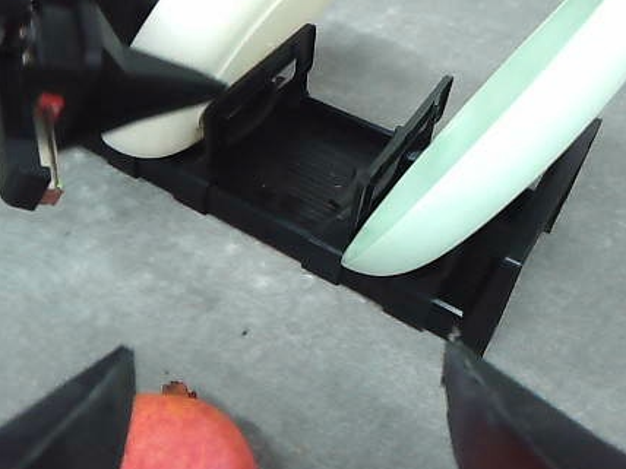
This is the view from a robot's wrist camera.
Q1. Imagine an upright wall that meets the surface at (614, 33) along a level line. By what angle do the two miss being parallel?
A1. 31 deg

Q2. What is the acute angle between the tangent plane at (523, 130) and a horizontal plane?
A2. 69 deg

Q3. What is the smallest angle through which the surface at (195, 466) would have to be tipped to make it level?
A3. 23 deg

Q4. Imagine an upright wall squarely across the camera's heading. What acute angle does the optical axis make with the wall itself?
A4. 40 deg

